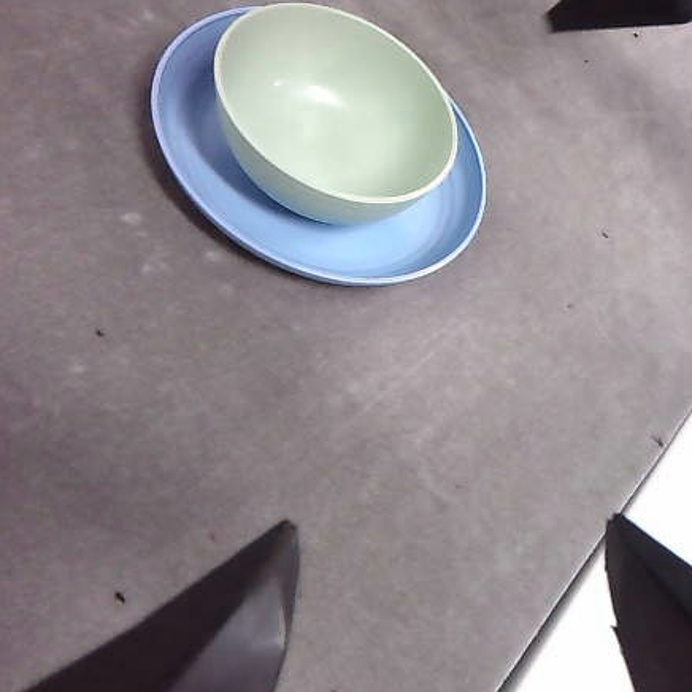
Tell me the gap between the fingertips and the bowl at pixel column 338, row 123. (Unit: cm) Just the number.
39.2
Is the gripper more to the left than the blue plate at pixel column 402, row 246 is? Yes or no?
no
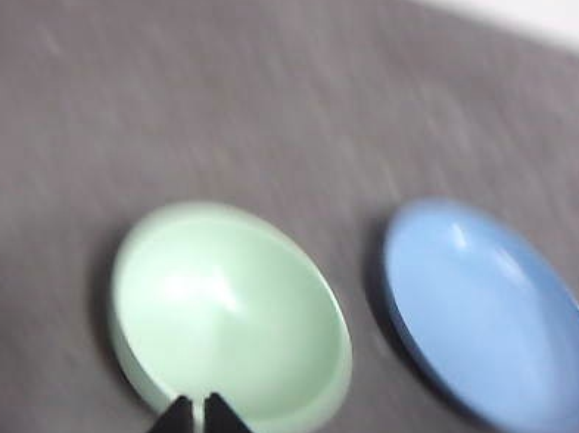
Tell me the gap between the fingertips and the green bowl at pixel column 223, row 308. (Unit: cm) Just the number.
28.5
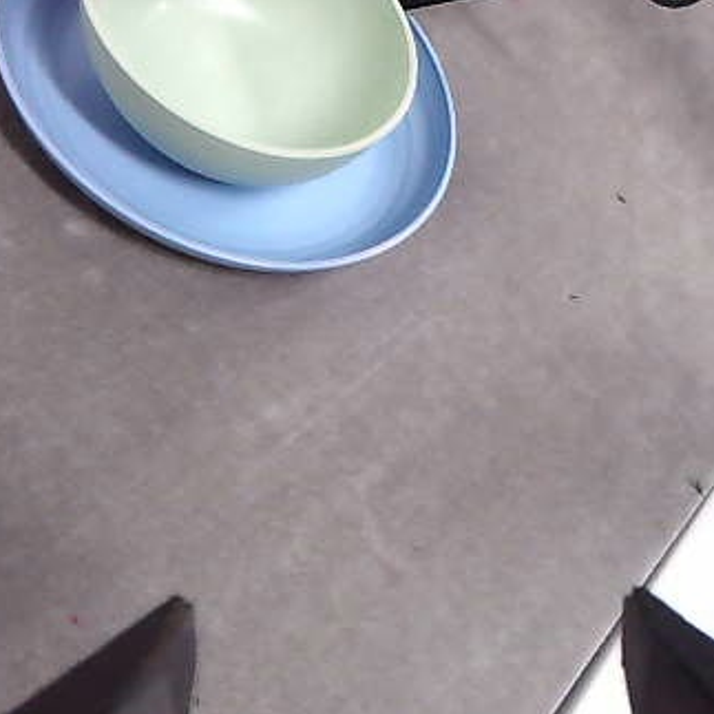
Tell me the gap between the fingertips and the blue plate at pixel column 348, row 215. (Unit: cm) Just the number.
33.8
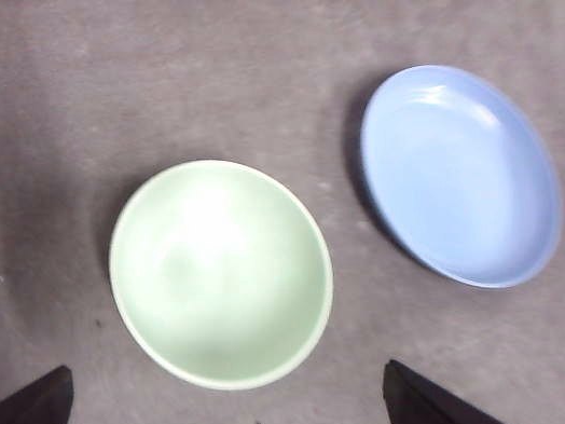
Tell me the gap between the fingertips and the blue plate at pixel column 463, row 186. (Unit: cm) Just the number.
38.2
